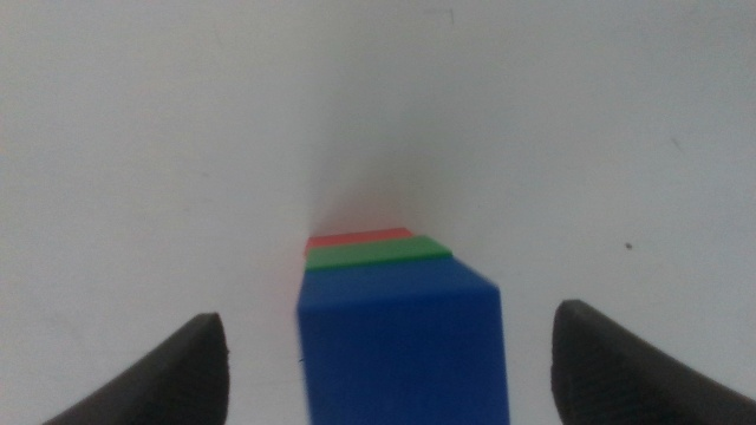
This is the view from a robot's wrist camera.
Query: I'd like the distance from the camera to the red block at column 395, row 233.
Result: 256 mm
